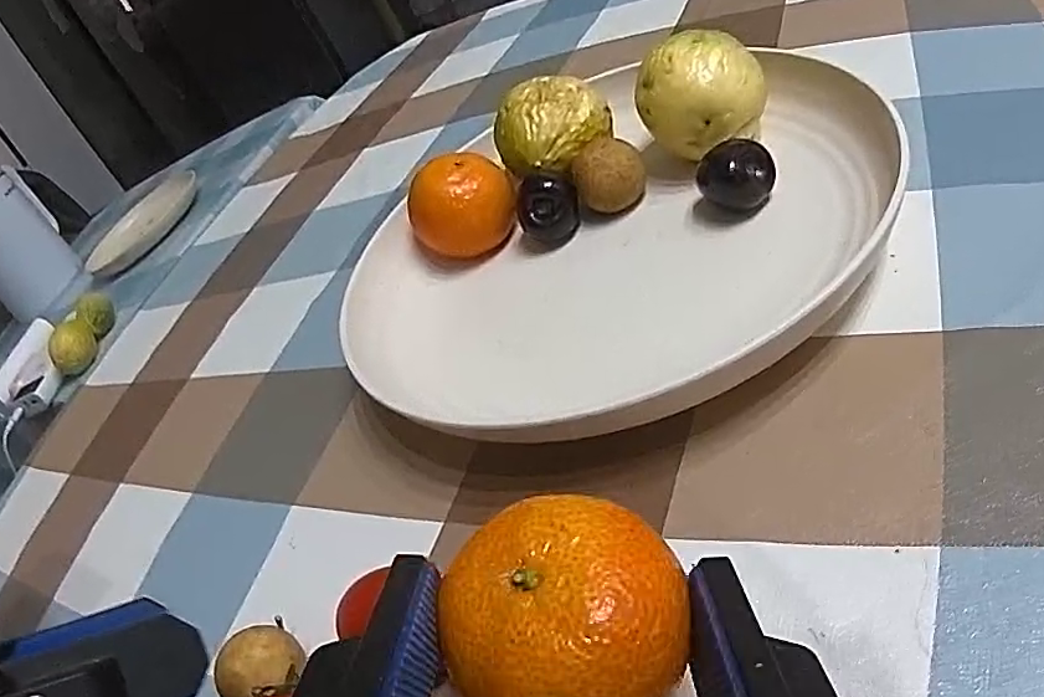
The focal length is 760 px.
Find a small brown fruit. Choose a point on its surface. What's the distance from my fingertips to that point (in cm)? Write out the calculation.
Where the fingertips would meet: at (567, 604), depth ~ 12.9 cm
Small brown fruit: at (611, 177), depth ~ 26.3 cm
Forward = object depth - fingertip depth = 26.3 - 12.9 = 13.4 cm
Right of the fingertips ~ 1.7 cm
Down from the fingertips ~ -11.3 cm
Straight-line distance = sqrt(forward**2 + right**2 + down**2) = sqrt(13.4**2 + 1.7**2 + (-11.3)**2) = 17.6 cm
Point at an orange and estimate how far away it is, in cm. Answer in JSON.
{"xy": [562, 609], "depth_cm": 10.6}
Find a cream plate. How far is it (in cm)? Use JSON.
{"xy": [163, 205], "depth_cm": 90.2}
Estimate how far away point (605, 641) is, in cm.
10.4
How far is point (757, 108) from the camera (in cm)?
25.2
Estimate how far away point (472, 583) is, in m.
0.11
